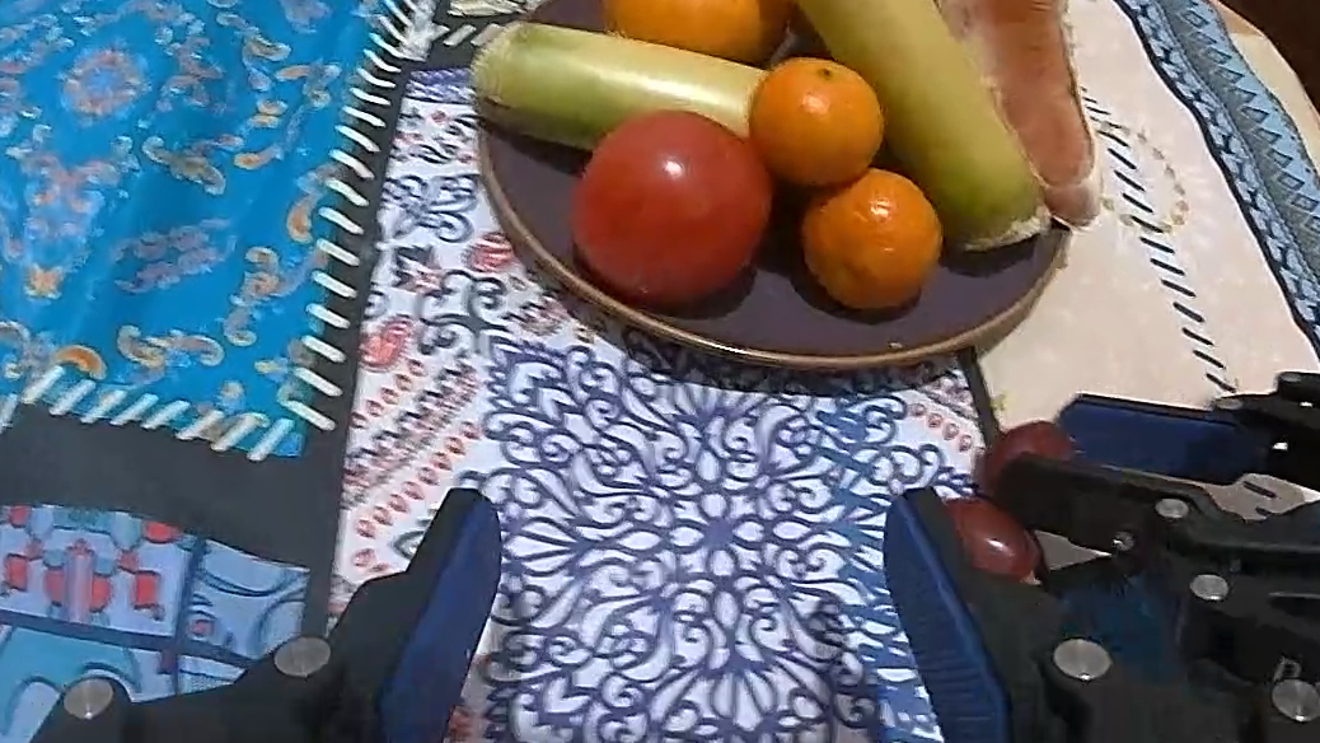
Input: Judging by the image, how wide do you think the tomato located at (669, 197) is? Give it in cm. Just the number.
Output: 4.5
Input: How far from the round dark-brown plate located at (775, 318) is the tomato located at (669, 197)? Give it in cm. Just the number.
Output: 4.8
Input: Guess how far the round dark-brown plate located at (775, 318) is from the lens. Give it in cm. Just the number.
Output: 20.5
